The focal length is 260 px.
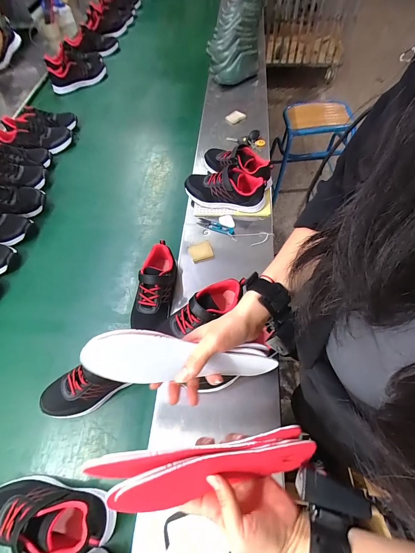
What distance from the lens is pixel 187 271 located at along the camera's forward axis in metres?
0.659

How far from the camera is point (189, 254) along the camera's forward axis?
66.6 cm

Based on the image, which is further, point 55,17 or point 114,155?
point 55,17

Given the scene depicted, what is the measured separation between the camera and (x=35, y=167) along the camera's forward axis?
0.869m

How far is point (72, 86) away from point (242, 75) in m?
0.739

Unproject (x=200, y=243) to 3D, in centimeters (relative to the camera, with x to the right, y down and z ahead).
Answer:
(-1.7, -8.4, 67.8)

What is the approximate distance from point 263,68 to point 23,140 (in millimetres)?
958

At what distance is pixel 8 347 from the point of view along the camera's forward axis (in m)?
0.615

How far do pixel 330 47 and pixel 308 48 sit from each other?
0.535 ft

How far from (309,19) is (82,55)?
164.7 centimetres

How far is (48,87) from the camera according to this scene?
120.6cm

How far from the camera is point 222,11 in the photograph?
1.229 m

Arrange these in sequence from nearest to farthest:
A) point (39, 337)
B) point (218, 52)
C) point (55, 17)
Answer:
point (39, 337)
point (218, 52)
point (55, 17)

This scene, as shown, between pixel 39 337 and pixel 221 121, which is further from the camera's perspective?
pixel 221 121

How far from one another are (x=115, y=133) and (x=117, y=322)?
2.529ft

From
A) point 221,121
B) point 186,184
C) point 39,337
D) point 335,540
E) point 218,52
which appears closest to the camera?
point 335,540

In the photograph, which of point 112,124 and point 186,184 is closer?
point 186,184

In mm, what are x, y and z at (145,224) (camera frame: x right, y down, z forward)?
(-180, -151, 772)

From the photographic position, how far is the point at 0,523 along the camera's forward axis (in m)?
0.420

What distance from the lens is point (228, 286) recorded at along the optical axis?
56.7cm

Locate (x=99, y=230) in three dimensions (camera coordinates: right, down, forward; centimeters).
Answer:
(-32.7, -14.0, 79.7)

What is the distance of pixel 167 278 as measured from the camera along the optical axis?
0.585 metres

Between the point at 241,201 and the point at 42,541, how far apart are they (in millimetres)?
742
